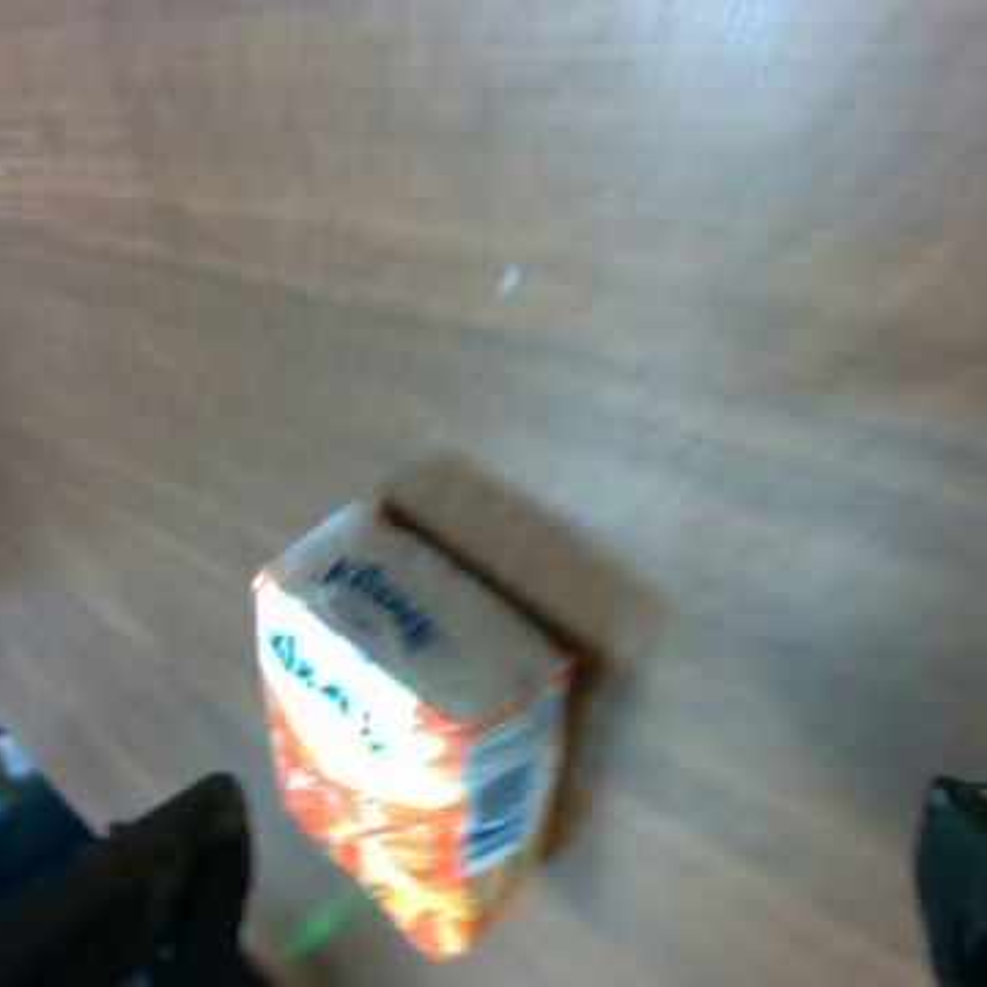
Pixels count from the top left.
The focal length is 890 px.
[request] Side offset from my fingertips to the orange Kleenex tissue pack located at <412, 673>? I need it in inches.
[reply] 1.0 in to the left or so.
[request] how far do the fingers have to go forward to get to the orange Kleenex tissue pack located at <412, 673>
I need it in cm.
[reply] Close to 3.5 cm.
